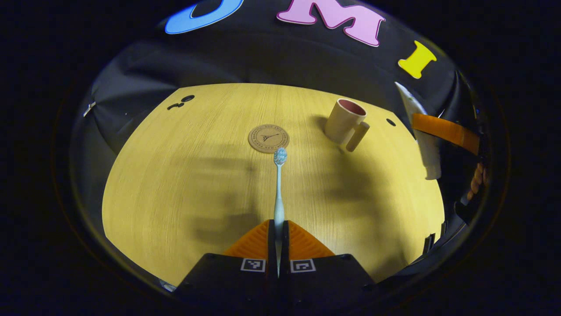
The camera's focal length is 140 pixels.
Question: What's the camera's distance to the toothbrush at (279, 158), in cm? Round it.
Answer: Around 17 cm.

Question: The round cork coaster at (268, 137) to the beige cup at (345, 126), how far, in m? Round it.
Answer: Close to 0.18 m.

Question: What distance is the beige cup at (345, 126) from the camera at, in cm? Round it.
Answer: 28 cm, roughly.

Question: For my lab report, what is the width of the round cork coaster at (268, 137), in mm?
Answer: About 91 mm.

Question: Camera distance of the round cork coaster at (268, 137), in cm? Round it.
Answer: It's about 31 cm away.

